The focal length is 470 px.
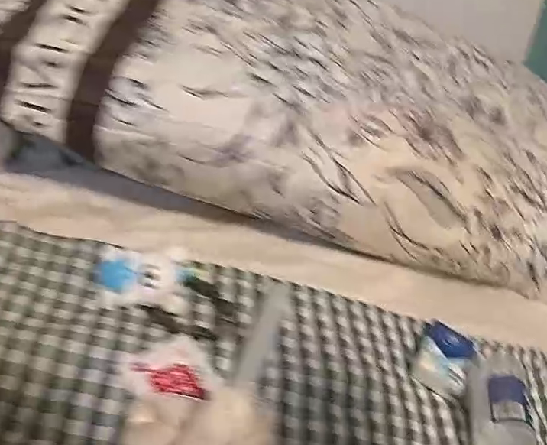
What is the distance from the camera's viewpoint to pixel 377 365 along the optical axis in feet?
1.307

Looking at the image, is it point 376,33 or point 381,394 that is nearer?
point 381,394

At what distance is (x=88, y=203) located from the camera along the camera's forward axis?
1.601ft

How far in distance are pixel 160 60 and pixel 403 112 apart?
0.867 ft

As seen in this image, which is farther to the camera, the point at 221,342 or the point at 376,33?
the point at 376,33

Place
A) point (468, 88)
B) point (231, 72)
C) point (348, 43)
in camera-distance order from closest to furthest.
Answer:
1. point (231, 72)
2. point (348, 43)
3. point (468, 88)

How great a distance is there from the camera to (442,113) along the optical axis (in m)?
0.592

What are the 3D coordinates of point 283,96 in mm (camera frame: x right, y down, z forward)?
(15, -120, 444)

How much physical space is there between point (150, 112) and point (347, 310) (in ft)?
0.838

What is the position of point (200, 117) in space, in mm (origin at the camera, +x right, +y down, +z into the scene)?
(-60, -95, 412)

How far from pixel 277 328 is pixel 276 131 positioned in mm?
176

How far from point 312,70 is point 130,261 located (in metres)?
0.281

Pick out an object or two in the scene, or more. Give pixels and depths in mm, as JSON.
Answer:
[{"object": "blurry straw-like stick", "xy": [260, 333], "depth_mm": 381}, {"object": "small bottle", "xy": [501, 414], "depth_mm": 335}]

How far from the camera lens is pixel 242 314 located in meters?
0.398

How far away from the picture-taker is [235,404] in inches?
9.97

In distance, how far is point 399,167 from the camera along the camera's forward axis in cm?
47.9

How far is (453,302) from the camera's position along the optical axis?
0.536 metres

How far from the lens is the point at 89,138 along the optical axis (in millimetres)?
408
